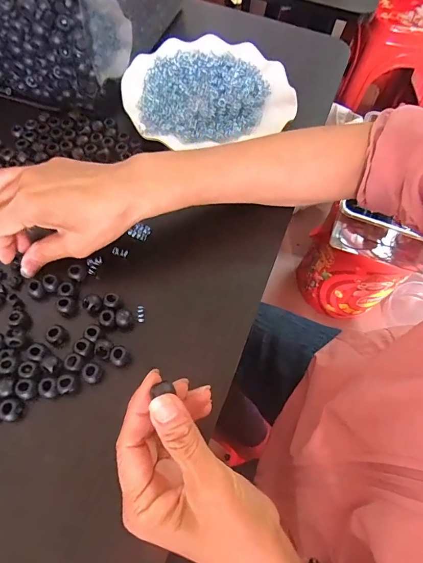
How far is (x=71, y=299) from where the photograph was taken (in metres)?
0.315

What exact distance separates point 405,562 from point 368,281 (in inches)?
29.93

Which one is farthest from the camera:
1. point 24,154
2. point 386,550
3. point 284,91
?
point 284,91

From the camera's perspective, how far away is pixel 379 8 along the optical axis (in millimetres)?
1091

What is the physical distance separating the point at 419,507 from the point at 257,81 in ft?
1.379

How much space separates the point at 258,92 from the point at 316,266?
26.36 inches

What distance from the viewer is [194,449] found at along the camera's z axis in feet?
0.688

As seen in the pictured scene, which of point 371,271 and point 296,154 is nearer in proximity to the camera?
point 296,154

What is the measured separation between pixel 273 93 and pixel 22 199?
0.297 metres

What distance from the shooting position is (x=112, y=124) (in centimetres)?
40.5

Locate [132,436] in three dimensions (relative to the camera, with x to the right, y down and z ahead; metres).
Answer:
(-0.046, 0.090, 0.219)

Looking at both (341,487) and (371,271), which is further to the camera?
(371,271)

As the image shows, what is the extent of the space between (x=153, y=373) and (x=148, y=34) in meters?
0.411

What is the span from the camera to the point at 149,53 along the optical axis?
0.437 meters

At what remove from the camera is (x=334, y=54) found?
52.2 centimetres

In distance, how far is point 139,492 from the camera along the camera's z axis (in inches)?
8.35

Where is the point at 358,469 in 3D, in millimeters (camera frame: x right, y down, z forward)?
(120, 154, 308)

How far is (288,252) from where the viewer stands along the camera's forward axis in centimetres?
126.3

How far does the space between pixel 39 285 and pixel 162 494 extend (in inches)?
7.72

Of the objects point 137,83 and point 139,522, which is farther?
point 137,83

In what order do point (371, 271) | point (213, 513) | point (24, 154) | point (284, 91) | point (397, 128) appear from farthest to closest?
point (371, 271)
point (284, 91)
point (24, 154)
point (397, 128)
point (213, 513)

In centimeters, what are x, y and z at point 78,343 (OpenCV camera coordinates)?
(-10.4, 4.9, 29.7)

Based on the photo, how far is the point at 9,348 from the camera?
0.970ft
